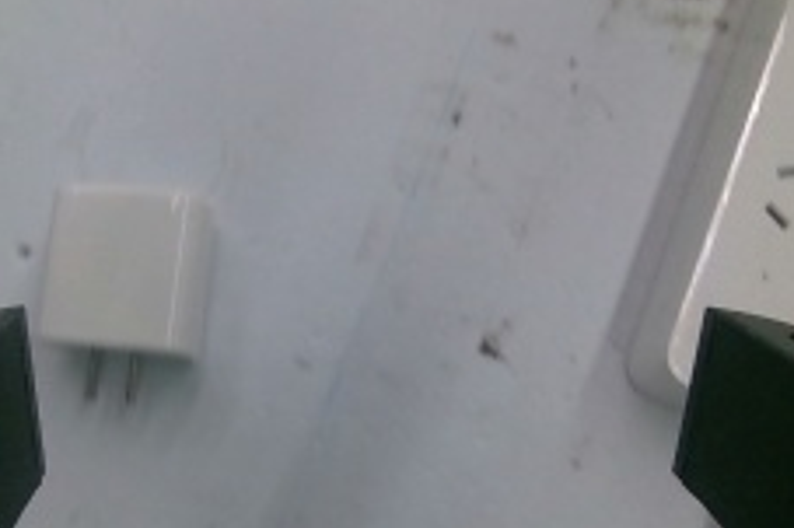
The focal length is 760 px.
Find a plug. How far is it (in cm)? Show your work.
Pixel: (127, 277)
Endpoints: (46, 286), (203, 299)
Size in pixels = √((203 − 46)² + (299 − 286)²) = 158 px
Physical size ≈ 4.8 cm
Depth = focal length × physical size / size in pixels = 760 × 4.8 / 158 = 23.1 cm
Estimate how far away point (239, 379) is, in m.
0.242
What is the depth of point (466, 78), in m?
0.249
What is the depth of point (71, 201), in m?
0.234
